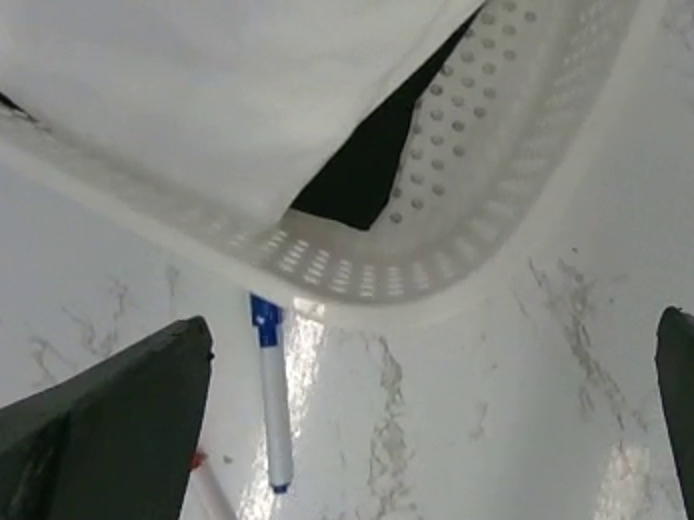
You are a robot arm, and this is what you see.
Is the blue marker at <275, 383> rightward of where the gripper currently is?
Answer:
No
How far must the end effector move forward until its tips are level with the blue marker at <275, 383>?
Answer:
That'd be 4.2 in.
